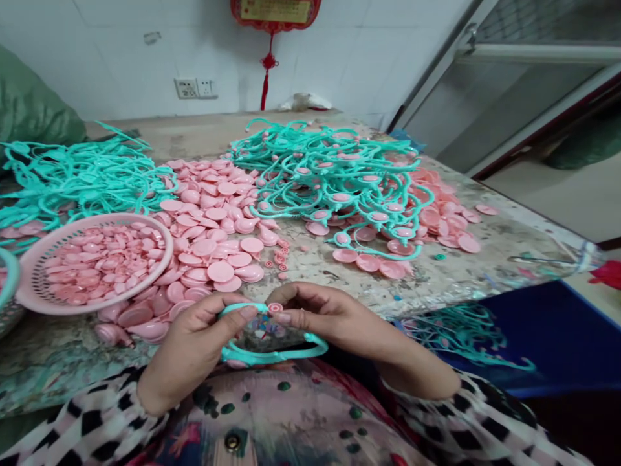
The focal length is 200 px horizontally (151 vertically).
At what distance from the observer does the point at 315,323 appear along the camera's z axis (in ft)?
0.650

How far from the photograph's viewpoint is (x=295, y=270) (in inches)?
15.59

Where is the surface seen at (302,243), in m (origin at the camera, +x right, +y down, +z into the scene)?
(-0.022, 0.029, 0.449)

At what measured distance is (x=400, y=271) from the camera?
1.450 feet

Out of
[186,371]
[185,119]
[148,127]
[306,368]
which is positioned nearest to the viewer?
[186,371]

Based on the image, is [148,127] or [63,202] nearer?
[63,202]

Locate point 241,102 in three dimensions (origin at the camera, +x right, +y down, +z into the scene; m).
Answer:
(-0.331, -0.836, 0.919)

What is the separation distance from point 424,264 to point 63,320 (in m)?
0.661

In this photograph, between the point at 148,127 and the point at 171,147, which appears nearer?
the point at 171,147

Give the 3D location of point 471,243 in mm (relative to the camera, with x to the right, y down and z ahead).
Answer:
(322, 31, 559)

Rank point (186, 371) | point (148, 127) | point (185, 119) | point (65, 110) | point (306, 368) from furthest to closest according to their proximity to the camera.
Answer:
point (185, 119)
point (148, 127)
point (65, 110)
point (306, 368)
point (186, 371)

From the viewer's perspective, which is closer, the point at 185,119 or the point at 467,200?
the point at 467,200

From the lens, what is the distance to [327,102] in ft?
3.652

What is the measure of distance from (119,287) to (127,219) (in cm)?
16.1

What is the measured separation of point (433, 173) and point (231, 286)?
0.645 m

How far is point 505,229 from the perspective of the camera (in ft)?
2.101

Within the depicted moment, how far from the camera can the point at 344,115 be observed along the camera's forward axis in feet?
3.450

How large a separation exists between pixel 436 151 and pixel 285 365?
7.157 ft

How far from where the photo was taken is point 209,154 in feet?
2.076

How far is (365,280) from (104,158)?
75.4cm

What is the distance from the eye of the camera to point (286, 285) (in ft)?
0.721

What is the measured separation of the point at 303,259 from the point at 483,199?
593 mm

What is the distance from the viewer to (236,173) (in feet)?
1.705
